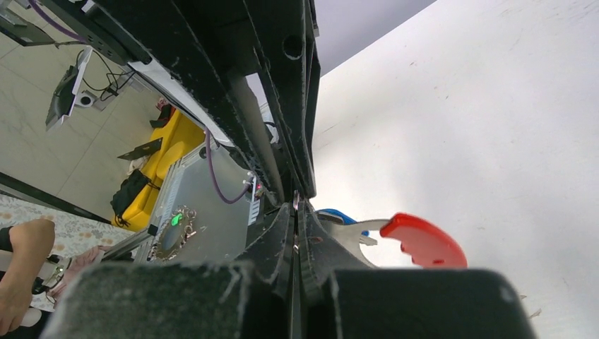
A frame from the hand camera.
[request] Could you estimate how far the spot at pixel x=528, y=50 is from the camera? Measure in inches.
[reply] 17.1in
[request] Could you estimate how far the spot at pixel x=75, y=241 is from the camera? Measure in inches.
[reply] 89.4in
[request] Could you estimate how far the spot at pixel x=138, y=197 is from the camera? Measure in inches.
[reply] 96.7in
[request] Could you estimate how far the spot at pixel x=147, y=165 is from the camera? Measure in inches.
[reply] 110.2in
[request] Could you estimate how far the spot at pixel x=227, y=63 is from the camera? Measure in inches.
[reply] 4.6in
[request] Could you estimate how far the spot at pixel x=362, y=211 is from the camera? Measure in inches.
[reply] 18.0in
